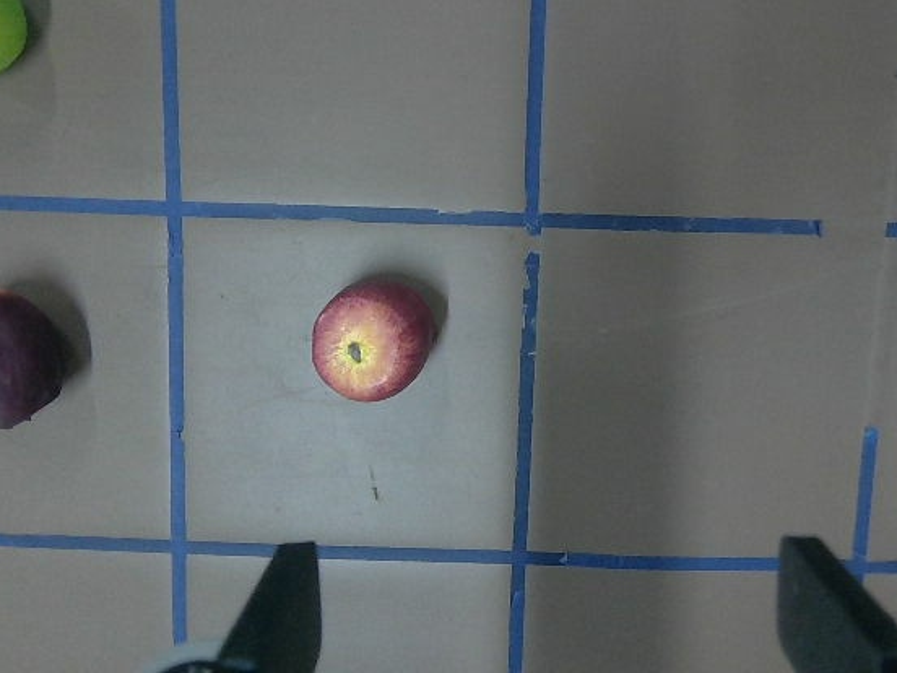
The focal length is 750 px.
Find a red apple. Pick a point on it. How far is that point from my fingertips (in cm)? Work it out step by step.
Where the fingertips would meet: pixel (543, 556), depth ≈ 16.0 cm
Red apple: pixel (376, 340), depth ≈ 45.1 cm
Ahead = object depth - fingertip depth = 45.1 - 16.0 = 29.1 cm
Right of the fingertips ≈ -7.8 cm
Down from the fingertips ≈ -2.5 cm
Distance = √(ahead² + right² + down²) = √(29.1² + (-7.8)² + (-2.5)²) = 30.2 cm
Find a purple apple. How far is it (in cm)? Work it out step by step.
Location: (8, 361)
Edge pixels: (16, 293), (16, 425)
Size in the image = 425 - 293 = 132 px
Physical size ≈ 8.4 cm
Depth = focal length × physical size / size in the image = 750 × 8.4 / 132 = 47.7 cm
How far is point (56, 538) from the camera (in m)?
0.532
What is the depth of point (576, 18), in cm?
48.6
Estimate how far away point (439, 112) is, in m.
0.494
